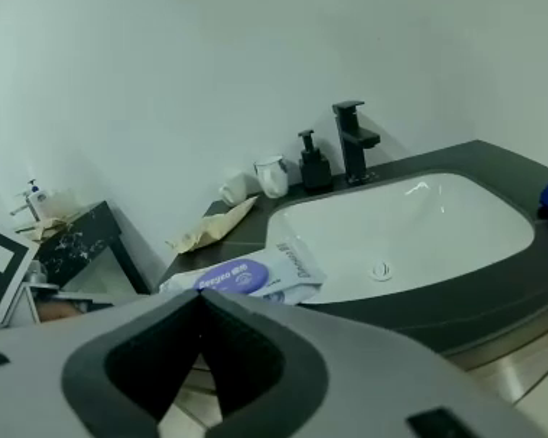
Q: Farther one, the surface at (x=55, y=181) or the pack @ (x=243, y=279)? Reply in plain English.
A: Looking at the surface at (x=55, y=181) and the pack @ (x=243, y=279), the one further back is the surface at (x=55, y=181).
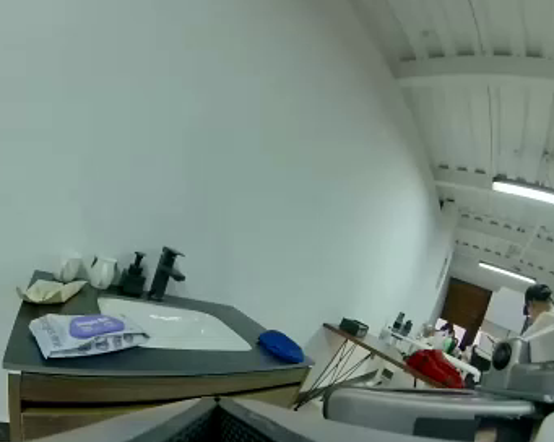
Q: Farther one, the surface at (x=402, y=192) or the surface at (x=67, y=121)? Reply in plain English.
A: Looking at the surface at (x=402, y=192) and the surface at (x=67, y=121), the one further back is the surface at (x=402, y=192).
